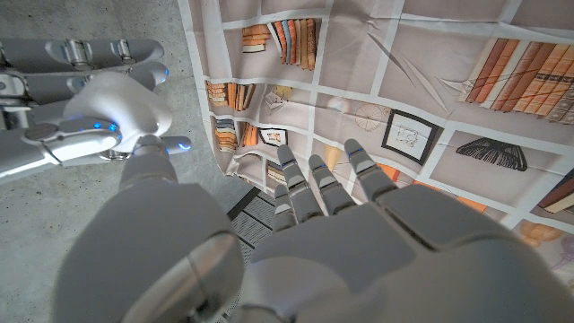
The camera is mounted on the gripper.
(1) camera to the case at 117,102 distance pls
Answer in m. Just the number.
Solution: 0.115
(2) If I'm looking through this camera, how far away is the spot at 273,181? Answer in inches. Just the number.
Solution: 33.4
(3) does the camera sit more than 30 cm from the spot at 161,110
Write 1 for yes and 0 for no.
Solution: 0
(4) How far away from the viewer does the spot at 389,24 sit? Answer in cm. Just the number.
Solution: 41.4
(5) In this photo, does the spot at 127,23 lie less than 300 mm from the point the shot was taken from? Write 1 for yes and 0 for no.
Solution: 0
